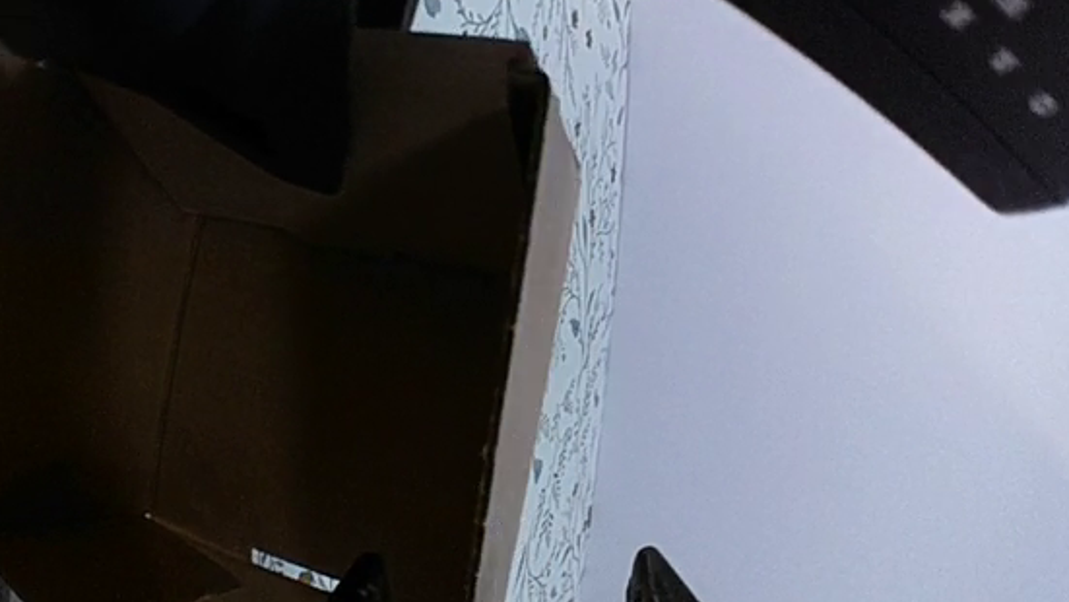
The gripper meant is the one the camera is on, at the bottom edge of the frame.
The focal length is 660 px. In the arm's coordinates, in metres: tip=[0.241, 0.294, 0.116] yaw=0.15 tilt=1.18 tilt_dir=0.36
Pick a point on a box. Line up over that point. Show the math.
Box: at (175, 369)
Spot straight below the gripper: (90, 425)
Error right in the picture ≈ 0.029 m
Error up in the picture ≈ 0.004 m
Picture right, in the arm's axes = (cos(yaw), sin(yaw)) = (cos(0.15), sin(0.15)) = (0.989, 0.149)
Picture up, in the arm's axes = (-sin(yaw), cos(yaw)) = (-0.149, 0.989)
Move = error right × picture right + error up × picture up = 0.029 × (0.989, 0.149) + 0.004 × (-0.149, 0.989) = (0.028, 0.008) m
Target = tip + move = (0.241, 0.294) + (0.028, 0.008) = (0.269, 0.302) m
Distance to move = √(0.028² + 0.008²) = 0.029 m
Lined up already (within 0.02 m)? 0.029 ≥ 0.02, so no
